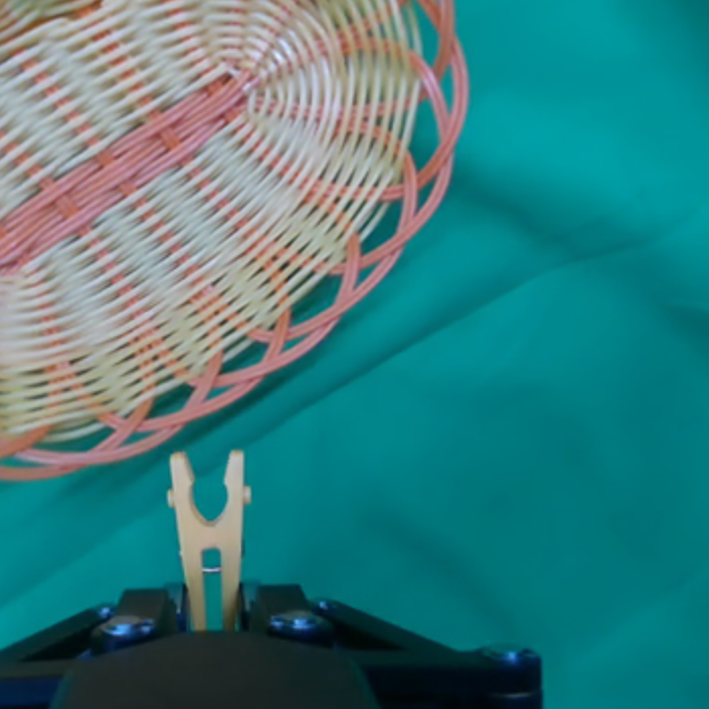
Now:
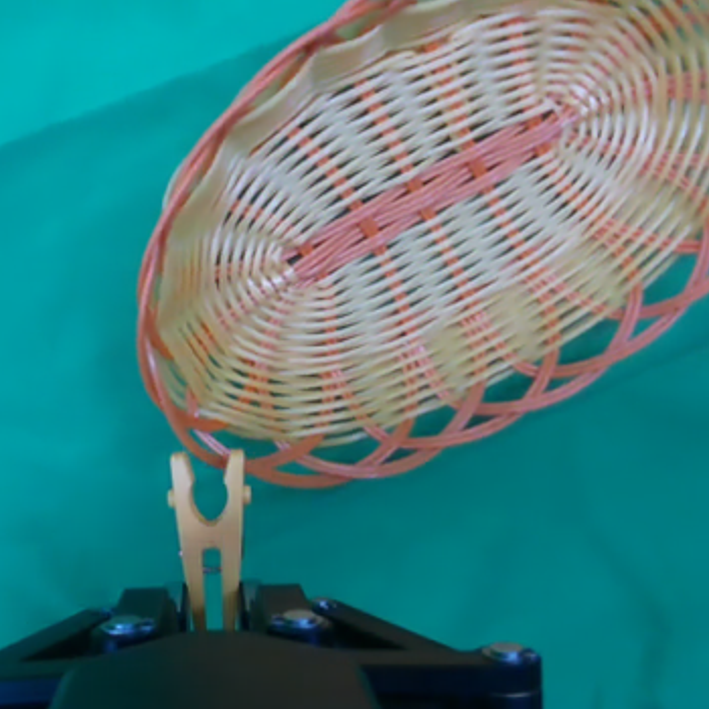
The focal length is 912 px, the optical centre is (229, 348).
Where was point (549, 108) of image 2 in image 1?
[226, 71]
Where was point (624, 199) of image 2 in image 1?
[326, 159]
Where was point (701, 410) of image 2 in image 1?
[480, 383]
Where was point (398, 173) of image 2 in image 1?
[84, 147]
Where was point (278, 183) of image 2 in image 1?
out of view
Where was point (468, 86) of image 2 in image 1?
[136, 53]
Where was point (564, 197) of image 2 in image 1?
[266, 162]
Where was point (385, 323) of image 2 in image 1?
[109, 307]
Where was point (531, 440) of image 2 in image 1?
[308, 433]
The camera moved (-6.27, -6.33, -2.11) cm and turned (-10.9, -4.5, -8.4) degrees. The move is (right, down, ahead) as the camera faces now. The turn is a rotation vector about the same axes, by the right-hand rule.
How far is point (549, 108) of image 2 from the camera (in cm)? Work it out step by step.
Same point in image 1: (226, 71)
Lens distortion: small
With the camera's turn undone = (226, 71) rotated by (10.9, 4.5, 8.4) degrees = (358, -126)
Disparity in y = -126 - 108 = -234 px
Pixels from centre = -126 - 348 = -474 px
Depth = (focal length × move down - pixels from centre × move ahead) / disparity = (912 × (-6.33) - (-474) × (-2.11)) / (-234) = (-5772.96 - 1000.14) / (-234) = -6773.1 / (-234) = 28.9 cm
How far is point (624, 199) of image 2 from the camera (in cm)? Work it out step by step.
Same point in image 1: (326, 159)
Lens distortion: small
With the camera's turn undone = (326, 159) rotated by (10.9, 4.5, 8.4) degrees = (449, -12)
Disparity in y = -12 - 199 = -211 px
Pixels from centre = -12 - 348 = -360 px
Depth = (focal length × move down - pixels from centre × move ahead) / disparity = (912 × (-6.33) - (-360) × (-2.11)) / (-211) = (-5772.96 - 759.6) / (-211) = -6532.56 / (-211) = 31.0 cm
